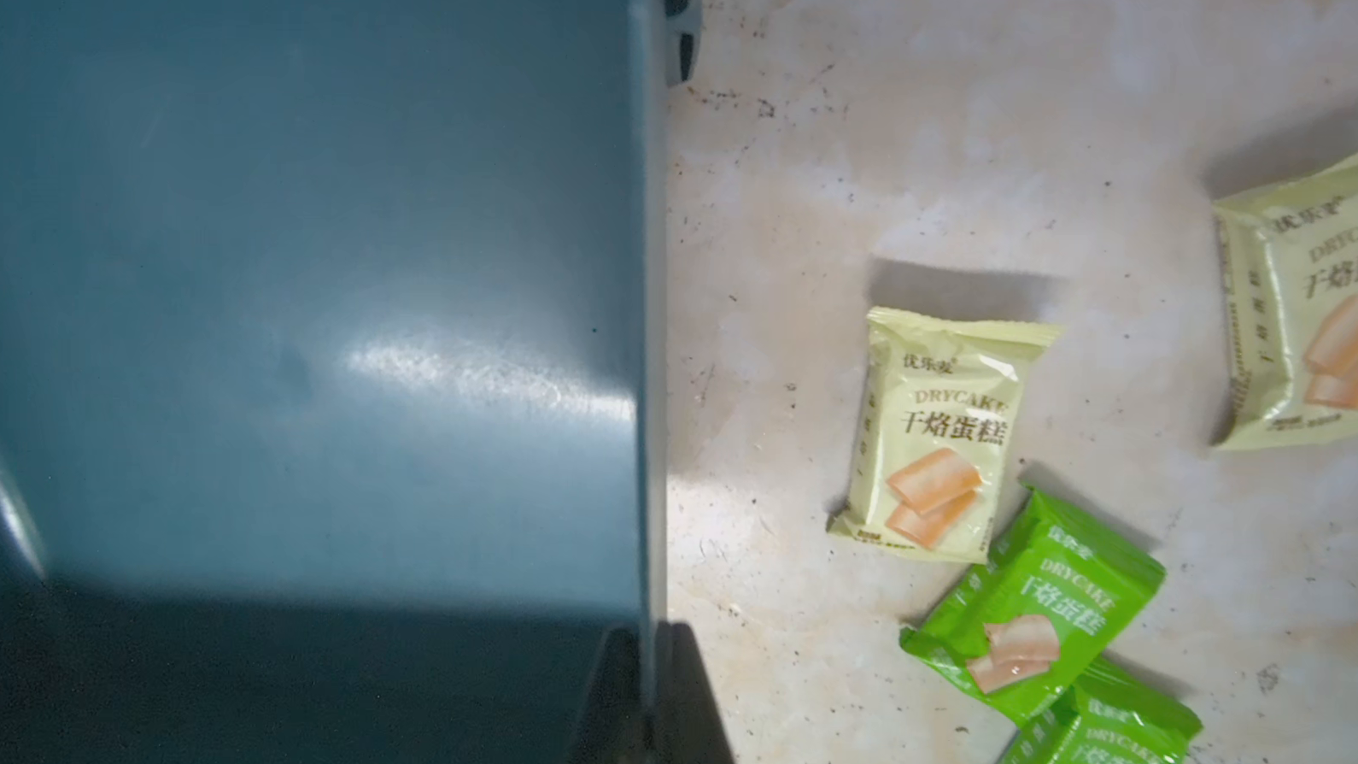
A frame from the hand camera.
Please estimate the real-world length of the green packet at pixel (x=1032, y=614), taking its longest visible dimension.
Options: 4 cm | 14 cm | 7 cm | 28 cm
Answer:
7 cm
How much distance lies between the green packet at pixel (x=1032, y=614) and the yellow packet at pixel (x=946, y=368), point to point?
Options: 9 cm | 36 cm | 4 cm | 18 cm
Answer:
9 cm
